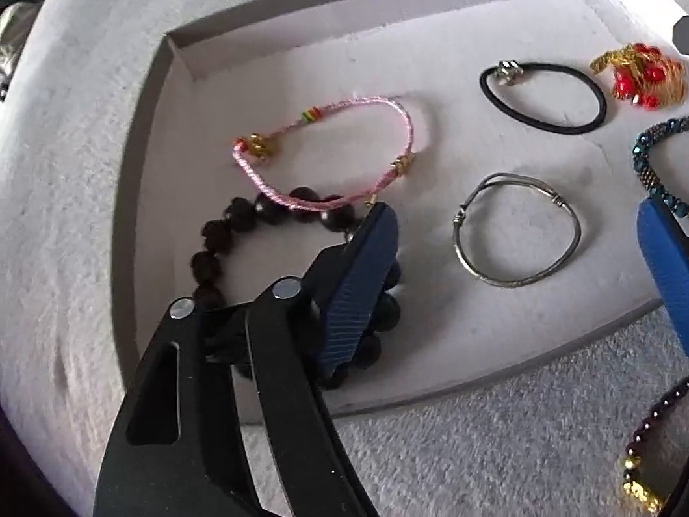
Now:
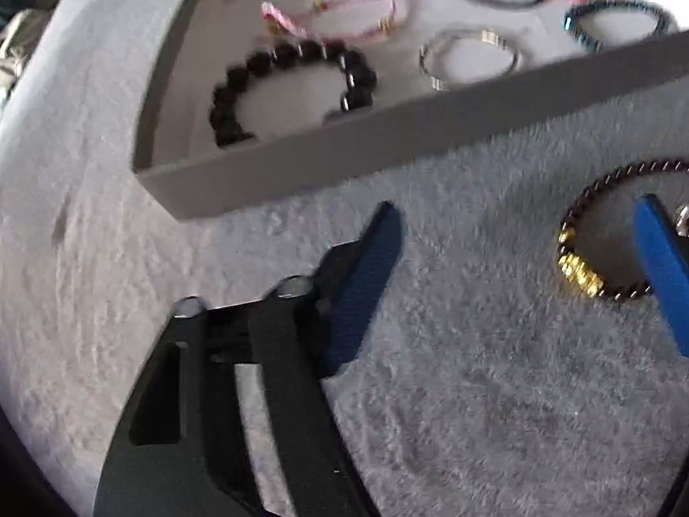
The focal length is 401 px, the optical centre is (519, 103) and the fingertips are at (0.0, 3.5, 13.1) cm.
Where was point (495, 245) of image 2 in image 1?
[559, 474]
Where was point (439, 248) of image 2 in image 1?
[499, 482]
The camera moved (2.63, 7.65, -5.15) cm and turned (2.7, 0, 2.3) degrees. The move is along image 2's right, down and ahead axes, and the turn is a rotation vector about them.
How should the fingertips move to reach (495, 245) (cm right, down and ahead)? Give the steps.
In image 1: (559, 474)
Lens distortion: too large to triangulate
Depth ≈ 13.5 cm
Right of the camera ≈ -0.8 cm
Down from the camera ≈ 5.0 cm
From the fingertips = (right, down, depth) − fingertips = (-0.8, 5.0, 13.5) − (0.0, 3.5, 13.1) = (-0.8, 1.5, 0.4) cm
Between the fingers? maybe
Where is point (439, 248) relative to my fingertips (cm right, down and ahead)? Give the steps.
In image 1: (499, 482)
Lens distortion: too large to triangulate
Depth ≈ 13.2 cm
Right of the camera ≈ -2.8 cm
Down from the camera ≈ 5.1 cm
From the fingertips = (right, down, depth) − fingertips = (-2.8, 5.1, 13.2) − (0.0, 3.5, 13.1) = (-2.8, 1.6, 0.1) cm
Between the fingers? maybe
